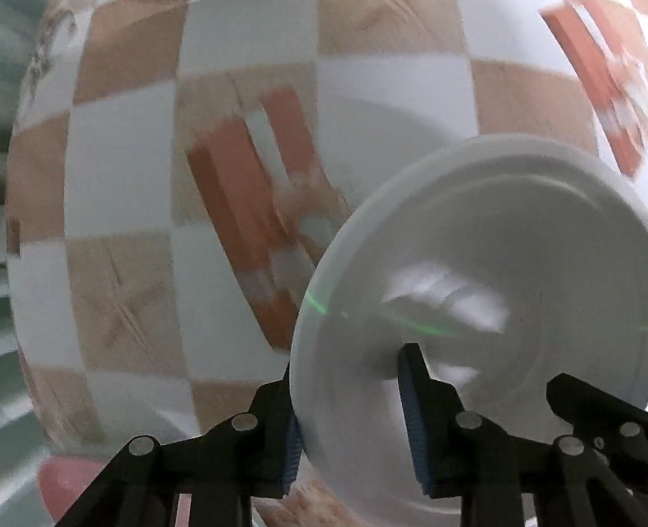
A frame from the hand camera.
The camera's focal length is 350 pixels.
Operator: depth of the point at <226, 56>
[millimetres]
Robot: 121 millimetres.
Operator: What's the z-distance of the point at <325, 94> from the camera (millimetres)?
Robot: 119 millimetres.
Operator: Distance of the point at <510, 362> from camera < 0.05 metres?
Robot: No.
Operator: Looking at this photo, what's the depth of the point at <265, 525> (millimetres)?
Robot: 136 millimetres.
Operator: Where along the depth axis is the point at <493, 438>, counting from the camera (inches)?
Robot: 2.5 inches.
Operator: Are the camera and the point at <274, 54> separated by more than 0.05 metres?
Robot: Yes.
